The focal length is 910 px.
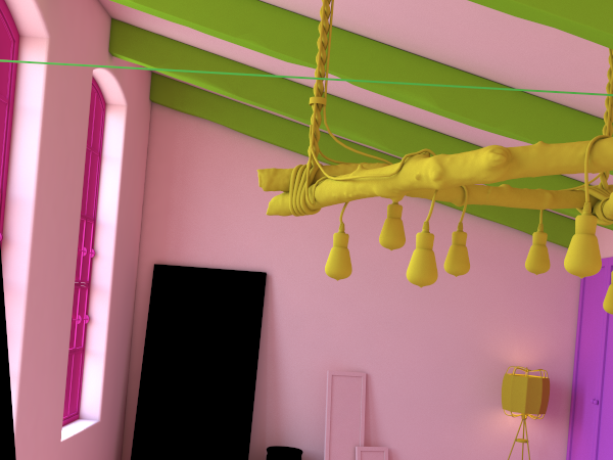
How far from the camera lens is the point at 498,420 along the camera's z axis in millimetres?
9053

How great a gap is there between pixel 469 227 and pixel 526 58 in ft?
14.2

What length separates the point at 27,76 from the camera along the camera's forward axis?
19.6 feet

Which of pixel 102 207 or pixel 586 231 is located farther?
pixel 102 207

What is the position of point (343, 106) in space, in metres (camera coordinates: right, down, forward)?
(0.30, -0.99, 7.44)

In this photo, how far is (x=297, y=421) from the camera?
29.8 feet

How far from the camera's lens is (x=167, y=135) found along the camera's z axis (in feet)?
30.7

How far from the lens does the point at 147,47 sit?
7.51 m

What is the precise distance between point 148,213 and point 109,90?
5.23ft

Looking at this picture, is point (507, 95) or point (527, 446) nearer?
point (507, 95)

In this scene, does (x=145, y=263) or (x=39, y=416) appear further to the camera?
(x=145, y=263)

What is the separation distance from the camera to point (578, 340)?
29.6ft

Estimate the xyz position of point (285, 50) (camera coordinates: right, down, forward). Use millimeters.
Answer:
(-129, -1092, 5628)

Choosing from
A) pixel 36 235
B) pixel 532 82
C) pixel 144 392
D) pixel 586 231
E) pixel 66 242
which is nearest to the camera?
pixel 586 231

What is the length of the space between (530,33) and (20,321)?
11.8ft

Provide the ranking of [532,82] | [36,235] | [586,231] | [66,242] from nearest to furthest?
[586,231]
[532,82]
[36,235]
[66,242]

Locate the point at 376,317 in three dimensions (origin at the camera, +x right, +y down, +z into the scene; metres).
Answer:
(0.71, 0.89, 9.16)

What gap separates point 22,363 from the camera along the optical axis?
5.86m

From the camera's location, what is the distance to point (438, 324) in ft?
30.0

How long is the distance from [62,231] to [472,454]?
15.7 feet

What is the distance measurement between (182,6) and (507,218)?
4568mm

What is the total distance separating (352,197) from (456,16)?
6.28 feet

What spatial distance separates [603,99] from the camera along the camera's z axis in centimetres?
521
